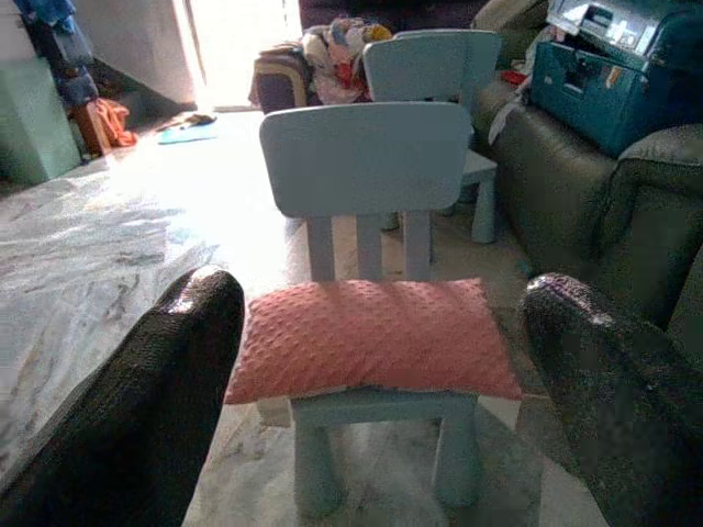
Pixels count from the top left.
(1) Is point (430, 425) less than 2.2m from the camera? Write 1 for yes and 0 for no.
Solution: 1
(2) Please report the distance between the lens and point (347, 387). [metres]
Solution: 0.661m.
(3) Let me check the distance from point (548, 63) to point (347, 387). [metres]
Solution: 1.137m.
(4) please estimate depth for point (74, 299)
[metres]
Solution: 1.428m.
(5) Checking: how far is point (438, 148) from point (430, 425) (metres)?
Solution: 0.592m.
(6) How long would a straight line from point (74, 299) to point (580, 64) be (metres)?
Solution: 1.627m.
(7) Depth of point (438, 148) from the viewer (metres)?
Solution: 0.787m.
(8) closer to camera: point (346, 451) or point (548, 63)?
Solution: Point (346, 451).
